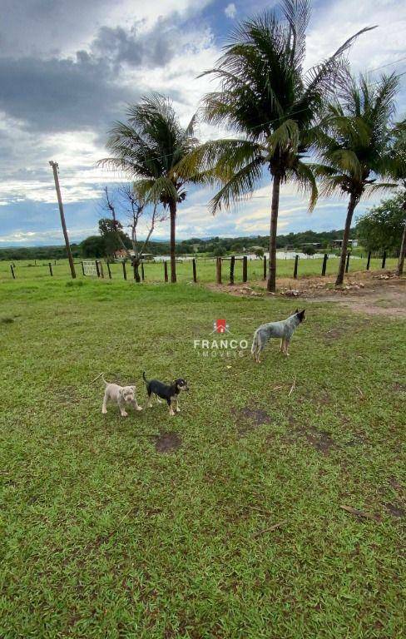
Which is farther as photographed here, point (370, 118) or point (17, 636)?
point (370, 118)

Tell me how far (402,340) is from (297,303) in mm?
3138

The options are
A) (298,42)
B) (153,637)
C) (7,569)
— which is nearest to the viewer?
(153,637)

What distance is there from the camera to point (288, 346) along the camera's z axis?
13.1ft

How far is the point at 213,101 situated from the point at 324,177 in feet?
15.0

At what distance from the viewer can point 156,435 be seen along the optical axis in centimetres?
235

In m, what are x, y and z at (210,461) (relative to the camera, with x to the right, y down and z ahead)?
(0.05, 1.02, 2.07)

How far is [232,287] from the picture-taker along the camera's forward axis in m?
10.3

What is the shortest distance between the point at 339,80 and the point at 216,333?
7725mm

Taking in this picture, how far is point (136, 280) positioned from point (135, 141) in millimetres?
6124

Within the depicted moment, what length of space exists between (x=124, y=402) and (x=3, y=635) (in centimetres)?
154

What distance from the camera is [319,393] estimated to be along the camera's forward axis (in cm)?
301

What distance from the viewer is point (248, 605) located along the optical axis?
1.25 metres

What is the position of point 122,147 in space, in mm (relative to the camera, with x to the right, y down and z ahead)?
(-3030, -6483, 10891)

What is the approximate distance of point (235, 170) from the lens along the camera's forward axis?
795 cm

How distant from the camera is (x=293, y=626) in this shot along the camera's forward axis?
1.19m

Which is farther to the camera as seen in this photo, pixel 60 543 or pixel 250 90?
pixel 250 90

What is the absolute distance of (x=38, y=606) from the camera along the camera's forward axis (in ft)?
4.16

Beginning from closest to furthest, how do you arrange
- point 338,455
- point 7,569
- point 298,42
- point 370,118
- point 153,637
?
point 153,637 < point 7,569 < point 338,455 < point 298,42 < point 370,118

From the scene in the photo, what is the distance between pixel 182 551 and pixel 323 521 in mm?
789

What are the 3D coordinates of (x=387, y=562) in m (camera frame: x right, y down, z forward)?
(0.90, 1.19, 1.42)

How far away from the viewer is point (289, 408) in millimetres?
2750

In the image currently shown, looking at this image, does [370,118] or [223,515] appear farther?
[370,118]
